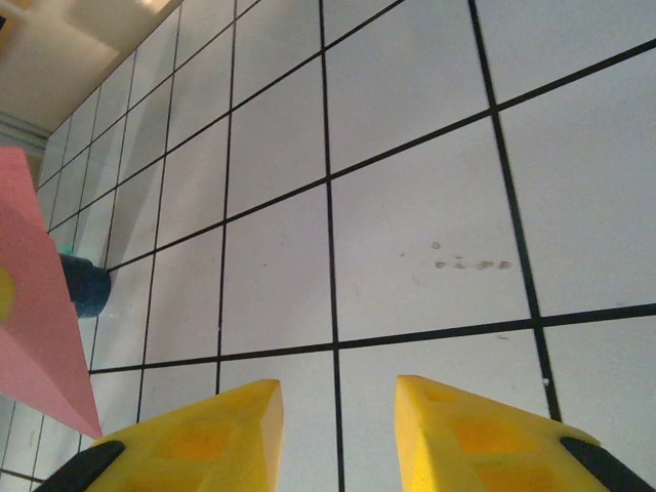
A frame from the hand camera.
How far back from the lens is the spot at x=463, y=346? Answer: approx. 17.4 centimeters
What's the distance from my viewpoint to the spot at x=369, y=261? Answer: approx. 21.5 centimeters
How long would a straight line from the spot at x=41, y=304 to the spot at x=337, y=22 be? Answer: approx. 26.2 centimeters
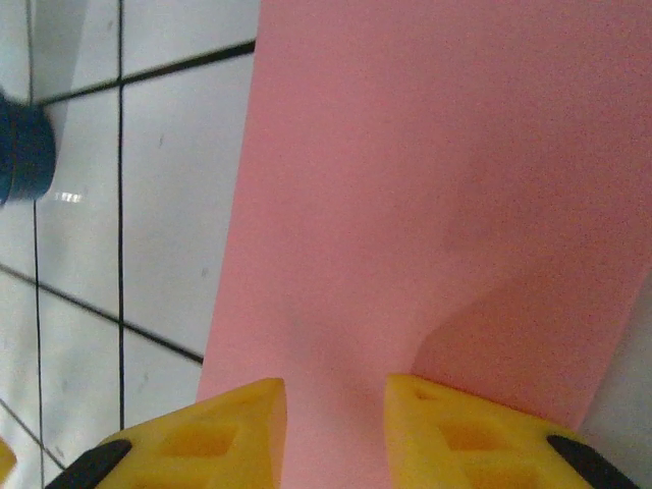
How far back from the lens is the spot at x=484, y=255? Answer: approx. 8.0 centimeters
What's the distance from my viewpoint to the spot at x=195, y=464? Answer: approx. 5.8 centimeters
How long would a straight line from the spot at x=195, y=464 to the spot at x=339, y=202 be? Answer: approx. 6.4 centimeters
